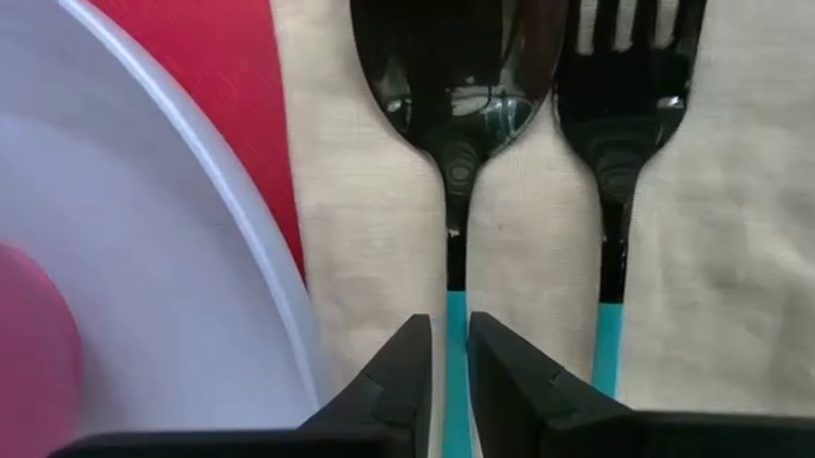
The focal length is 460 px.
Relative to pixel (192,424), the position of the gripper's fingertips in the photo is higher.
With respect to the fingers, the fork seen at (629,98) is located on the right.
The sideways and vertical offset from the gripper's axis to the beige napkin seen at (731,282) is 2.2 inches right and 0.7 inches up.
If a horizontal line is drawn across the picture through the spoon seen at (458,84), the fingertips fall below it.
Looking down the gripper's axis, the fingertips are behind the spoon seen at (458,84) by 0.3 inches.
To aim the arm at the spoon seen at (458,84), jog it 0.0 inches right and 2.2 inches up.
